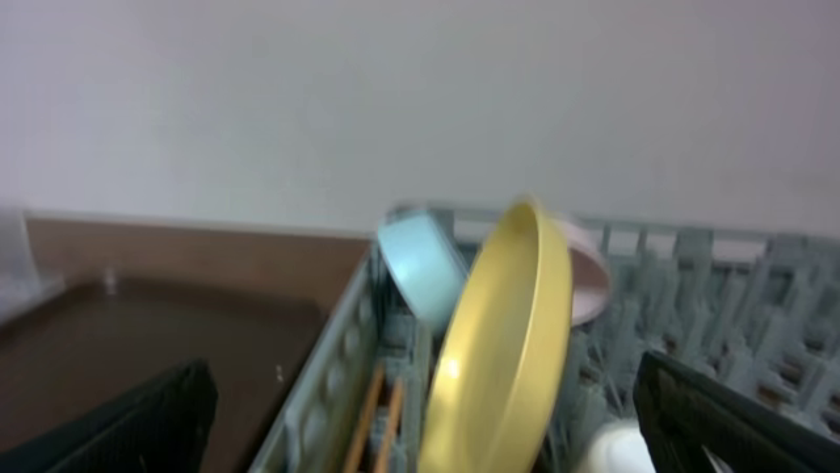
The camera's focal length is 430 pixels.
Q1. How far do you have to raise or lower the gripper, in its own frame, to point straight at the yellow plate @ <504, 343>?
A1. It's 11.7 cm down.

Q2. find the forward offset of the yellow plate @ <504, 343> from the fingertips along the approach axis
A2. Approx. 16.2 cm.

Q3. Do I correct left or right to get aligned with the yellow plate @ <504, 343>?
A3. Right, that's it.

